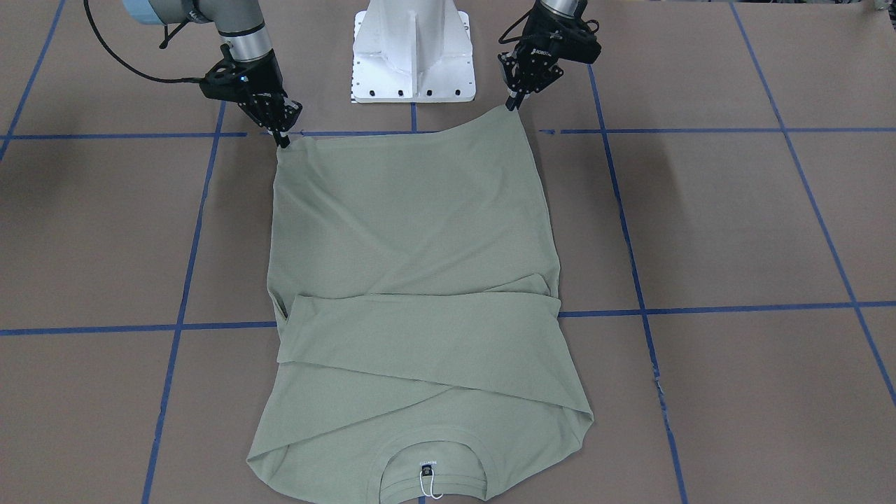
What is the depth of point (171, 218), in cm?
89.0
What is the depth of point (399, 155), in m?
0.971
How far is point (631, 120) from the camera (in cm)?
103.7
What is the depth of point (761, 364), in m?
0.824
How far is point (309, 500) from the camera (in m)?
0.706
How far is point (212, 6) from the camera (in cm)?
72.7
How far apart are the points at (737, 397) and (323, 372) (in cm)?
68.4
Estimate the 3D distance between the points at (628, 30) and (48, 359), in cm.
133.8
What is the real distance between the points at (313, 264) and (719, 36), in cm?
109.2
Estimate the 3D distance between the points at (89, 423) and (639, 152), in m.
1.097
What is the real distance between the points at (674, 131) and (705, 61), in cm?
23.9
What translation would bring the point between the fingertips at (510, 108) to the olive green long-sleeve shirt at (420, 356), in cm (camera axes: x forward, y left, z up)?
-8.7, 16.0, -43.8
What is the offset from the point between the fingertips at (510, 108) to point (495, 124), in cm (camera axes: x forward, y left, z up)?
2.7, 2.6, -2.4
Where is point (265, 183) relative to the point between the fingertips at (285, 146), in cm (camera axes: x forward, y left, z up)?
-2.1, 3.1, -7.6
